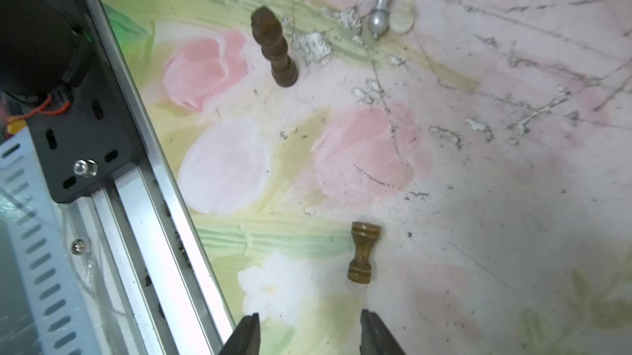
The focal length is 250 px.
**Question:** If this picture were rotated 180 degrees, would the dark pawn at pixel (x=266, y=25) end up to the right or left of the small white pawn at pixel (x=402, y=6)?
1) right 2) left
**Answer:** 1

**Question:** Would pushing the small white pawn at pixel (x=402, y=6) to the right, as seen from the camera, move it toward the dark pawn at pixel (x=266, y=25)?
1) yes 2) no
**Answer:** 2

